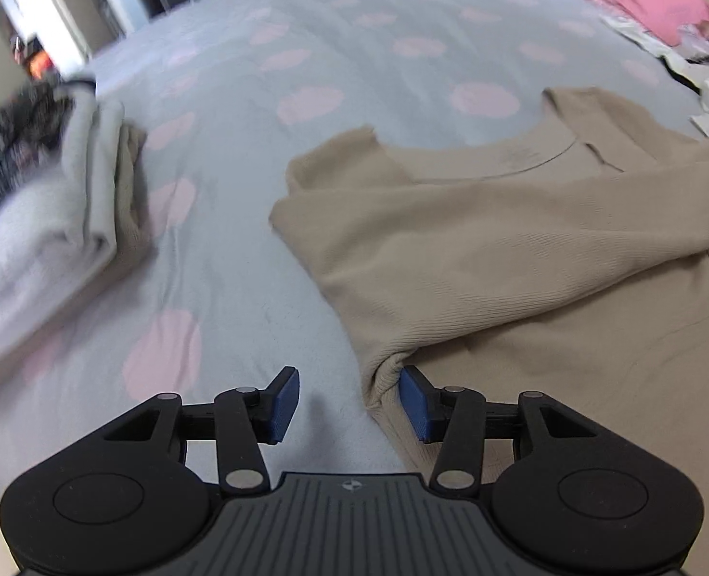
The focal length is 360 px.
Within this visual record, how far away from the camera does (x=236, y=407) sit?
89mm

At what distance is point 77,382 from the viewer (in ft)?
0.71

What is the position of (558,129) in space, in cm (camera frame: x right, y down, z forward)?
(19.1, -14.8, 27.1)

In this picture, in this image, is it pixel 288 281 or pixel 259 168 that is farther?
pixel 259 168

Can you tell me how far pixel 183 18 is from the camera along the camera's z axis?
0.73 metres

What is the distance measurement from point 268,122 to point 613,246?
324mm

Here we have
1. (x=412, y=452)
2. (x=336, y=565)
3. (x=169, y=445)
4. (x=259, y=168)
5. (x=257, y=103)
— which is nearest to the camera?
(x=336, y=565)

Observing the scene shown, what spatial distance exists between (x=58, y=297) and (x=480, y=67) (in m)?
0.48

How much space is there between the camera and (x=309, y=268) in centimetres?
21.9

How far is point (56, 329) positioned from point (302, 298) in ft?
0.78

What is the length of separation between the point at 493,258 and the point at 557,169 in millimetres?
130

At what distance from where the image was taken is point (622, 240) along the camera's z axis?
0.18 metres

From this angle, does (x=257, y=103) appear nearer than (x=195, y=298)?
No

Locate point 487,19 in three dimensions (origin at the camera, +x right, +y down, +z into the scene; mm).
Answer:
(212, -425, 420)

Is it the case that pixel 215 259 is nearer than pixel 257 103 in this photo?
Yes

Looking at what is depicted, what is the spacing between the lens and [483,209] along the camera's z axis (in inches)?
8.70

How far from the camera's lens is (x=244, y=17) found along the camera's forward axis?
0.57 m

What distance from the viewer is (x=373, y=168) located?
25.5 cm

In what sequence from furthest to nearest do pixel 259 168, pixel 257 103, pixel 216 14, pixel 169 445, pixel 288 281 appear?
pixel 216 14, pixel 257 103, pixel 259 168, pixel 288 281, pixel 169 445

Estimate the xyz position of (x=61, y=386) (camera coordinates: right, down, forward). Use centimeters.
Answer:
(-24.5, 8.2, 21.6)

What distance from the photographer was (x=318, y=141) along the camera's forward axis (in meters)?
0.30

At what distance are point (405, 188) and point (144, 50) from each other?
87.7 cm

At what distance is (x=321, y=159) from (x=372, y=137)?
47mm
